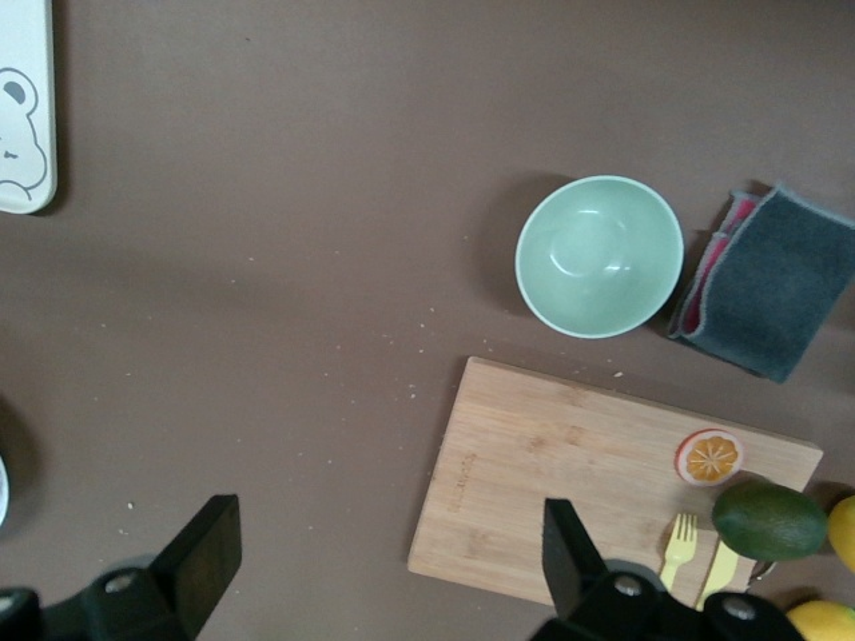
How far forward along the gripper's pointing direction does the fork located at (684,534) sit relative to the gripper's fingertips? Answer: Approximately 294 mm.
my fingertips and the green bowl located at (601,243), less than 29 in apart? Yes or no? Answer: yes
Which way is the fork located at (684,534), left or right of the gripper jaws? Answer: I'd say right.
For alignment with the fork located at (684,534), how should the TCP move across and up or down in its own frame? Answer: The in-plane displacement from the gripper axis to the fork located at (684,534) amounts to 250 mm right and 174 mm down.
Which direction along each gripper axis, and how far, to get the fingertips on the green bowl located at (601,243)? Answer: Move the gripper 147 mm right, 93 mm up and 252 mm forward.
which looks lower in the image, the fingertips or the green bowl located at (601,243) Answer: In the image, the fingertips appear lower than the green bowl located at (601,243).
